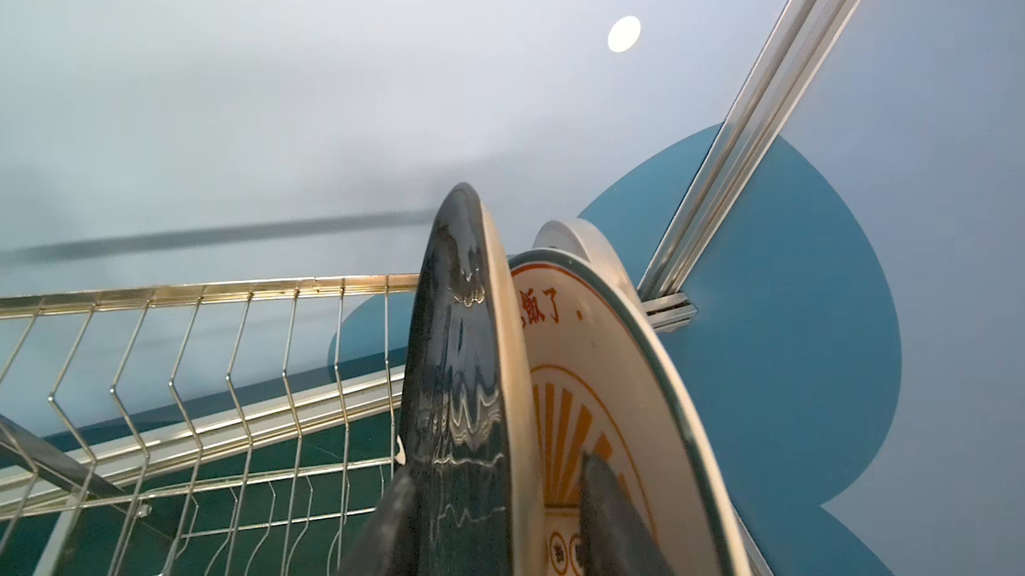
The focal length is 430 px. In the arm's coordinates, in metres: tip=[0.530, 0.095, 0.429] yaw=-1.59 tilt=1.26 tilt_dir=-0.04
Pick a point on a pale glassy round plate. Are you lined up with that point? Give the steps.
Pale glassy round plate: at (610, 397)
Where the gripper would land if lowered straight down: (480, 499)
Offset right in the picture ≈ 0.039 m
Offset up in the picture ≈ 0.029 m
Picture right, in the arm's axes = (cos(yaw), sin(yaw)) = (cos(-1.59), sin(-1.59)) = (-0.019, -1.000)
Picture up, in the arm's axes = (-sin(yaw), cos(yaw)) = (1.000, -0.019)
Move = offset right × picture right + offset up × picture up = 0.039 × (-0.019, -1.000) + 0.029 × (1.000, -0.019) = (0.028, -0.040) m
Target = tip + move = (0.530, 0.095) + (0.028, -0.040) = (0.558, 0.055) m
Distance to move = √(0.028² + (-0.040)²) = 0.049 m
Lined up (within 0.02 m)? 0.049 ≥ 0.02, so no
